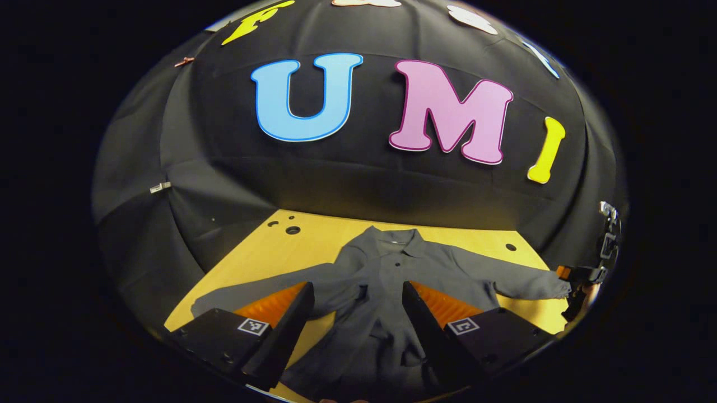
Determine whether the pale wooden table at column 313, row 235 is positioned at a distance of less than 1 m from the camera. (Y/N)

Y

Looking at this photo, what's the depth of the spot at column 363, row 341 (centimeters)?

22.5

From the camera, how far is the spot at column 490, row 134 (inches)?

14.7

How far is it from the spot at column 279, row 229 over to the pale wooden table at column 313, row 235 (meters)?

0.137

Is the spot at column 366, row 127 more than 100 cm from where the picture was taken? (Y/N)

N

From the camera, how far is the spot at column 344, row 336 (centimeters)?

23.9

